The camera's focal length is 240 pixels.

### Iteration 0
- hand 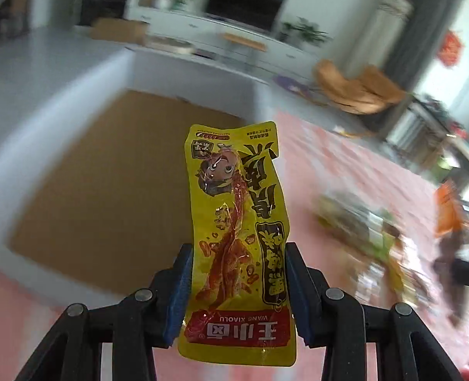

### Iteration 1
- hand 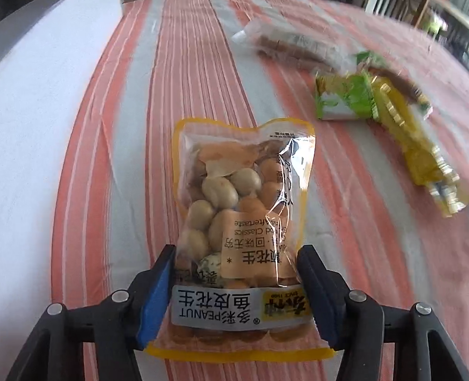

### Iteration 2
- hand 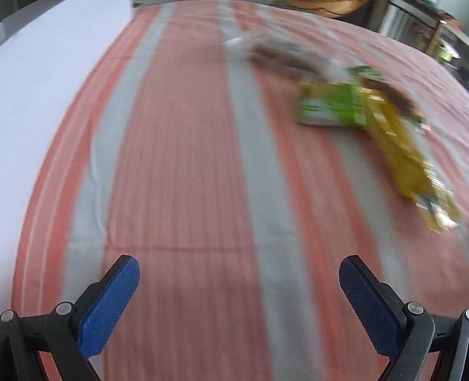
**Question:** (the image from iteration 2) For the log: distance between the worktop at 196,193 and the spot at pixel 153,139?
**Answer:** roughly 0.061 meters

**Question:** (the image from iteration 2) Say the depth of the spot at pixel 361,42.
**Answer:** roughly 0.376 meters

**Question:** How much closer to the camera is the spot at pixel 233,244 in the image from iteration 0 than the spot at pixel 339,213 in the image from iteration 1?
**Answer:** 0.036 meters

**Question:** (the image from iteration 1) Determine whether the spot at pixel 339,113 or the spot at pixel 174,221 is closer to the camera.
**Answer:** the spot at pixel 174,221

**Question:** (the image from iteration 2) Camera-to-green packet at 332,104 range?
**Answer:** roughly 0.197 meters

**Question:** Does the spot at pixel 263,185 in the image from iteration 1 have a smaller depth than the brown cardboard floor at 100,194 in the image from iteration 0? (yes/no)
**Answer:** yes

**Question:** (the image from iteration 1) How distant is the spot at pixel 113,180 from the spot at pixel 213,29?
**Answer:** roughly 0.241 meters

